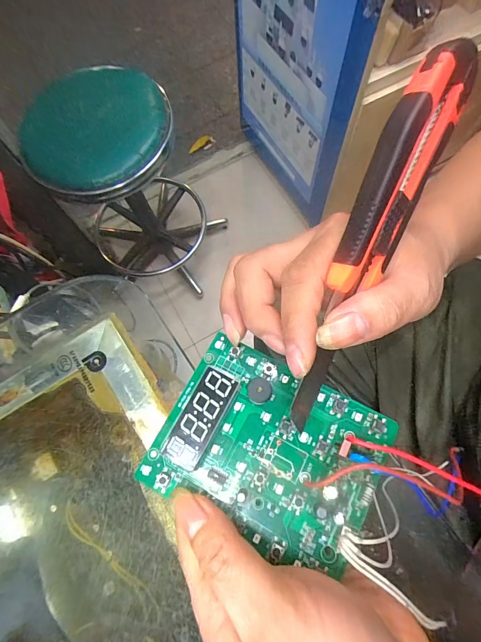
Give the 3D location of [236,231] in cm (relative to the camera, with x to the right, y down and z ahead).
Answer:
(-1.4, -32.6, 125.5)

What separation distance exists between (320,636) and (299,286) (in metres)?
0.136

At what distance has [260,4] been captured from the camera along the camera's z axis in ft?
2.945

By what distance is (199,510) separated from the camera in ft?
0.534

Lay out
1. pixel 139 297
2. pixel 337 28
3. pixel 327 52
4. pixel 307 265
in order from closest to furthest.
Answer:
pixel 307 265 → pixel 337 28 → pixel 327 52 → pixel 139 297

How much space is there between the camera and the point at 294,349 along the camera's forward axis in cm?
16.3

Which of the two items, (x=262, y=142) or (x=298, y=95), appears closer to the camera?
(x=298, y=95)

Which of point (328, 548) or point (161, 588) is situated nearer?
point (328, 548)

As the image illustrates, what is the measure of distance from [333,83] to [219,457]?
0.844 meters

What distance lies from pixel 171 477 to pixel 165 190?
1.282 meters

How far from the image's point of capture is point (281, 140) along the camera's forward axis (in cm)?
113.5

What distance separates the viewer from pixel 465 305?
0.413m

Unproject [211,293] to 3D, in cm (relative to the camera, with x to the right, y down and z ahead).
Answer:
(-9.8, -9.0, 114.4)

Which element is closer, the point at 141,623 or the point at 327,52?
the point at 141,623

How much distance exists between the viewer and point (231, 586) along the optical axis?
0.460 feet

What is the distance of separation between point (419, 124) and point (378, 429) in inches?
6.00

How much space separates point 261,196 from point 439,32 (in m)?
0.683

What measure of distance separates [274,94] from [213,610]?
3.833 feet

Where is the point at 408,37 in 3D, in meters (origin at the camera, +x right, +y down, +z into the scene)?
(0.333, -0.561, 0.682)

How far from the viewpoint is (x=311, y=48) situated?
0.774m

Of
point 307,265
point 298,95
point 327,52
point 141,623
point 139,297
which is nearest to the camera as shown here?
point 307,265

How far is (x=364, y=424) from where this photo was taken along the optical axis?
0.607ft

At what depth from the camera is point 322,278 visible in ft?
0.545
